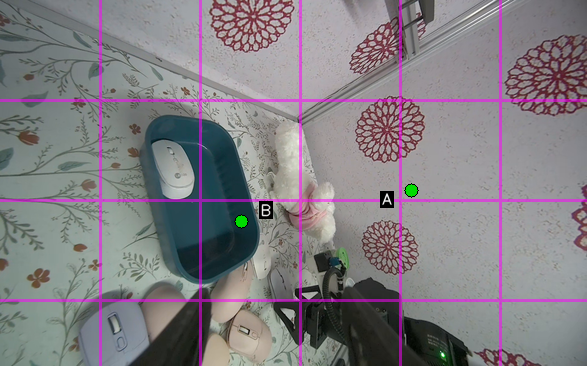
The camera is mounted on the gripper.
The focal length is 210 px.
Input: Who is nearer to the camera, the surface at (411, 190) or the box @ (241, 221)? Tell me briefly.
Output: the box @ (241, 221)
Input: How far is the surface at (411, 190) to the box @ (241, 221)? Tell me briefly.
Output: Straight line: 55.2cm.
